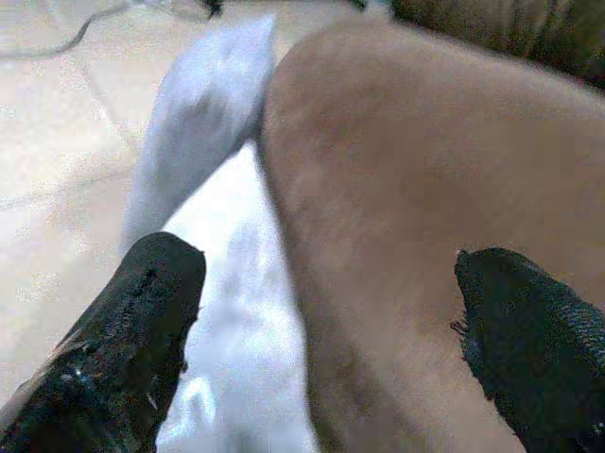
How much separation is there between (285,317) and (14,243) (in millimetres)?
607

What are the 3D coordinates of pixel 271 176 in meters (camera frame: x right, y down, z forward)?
(-0.028, -0.041, 0.329)

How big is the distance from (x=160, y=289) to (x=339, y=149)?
0.242 meters

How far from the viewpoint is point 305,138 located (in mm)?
319

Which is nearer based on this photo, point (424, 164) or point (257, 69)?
point (424, 164)

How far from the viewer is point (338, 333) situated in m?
0.245

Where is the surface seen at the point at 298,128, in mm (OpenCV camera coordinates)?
(-5, -82, 329)

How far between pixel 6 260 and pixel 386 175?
0.643 m

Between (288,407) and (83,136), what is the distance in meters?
0.840

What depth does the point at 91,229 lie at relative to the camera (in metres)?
0.681

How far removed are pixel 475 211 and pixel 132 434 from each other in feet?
0.806

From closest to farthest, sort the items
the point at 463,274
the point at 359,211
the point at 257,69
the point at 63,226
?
the point at 463,274 → the point at 359,211 → the point at 257,69 → the point at 63,226

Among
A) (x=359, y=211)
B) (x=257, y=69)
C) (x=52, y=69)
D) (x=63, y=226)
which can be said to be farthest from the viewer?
(x=52, y=69)

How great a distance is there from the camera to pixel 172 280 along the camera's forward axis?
0.264ft

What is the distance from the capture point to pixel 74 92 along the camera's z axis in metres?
0.929

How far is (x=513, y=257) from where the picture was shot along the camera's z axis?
0.091m

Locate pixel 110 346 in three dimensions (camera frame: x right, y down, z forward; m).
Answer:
(-0.031, 0.020, 0.061)

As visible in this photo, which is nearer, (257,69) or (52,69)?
(257,69)

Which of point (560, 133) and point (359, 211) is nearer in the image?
point (359, 211)

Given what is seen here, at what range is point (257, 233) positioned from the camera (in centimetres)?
29.0

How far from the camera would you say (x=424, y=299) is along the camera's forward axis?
0.739 feet

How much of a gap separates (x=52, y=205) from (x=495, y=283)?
79.8cm

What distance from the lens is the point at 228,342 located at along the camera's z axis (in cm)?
21.4
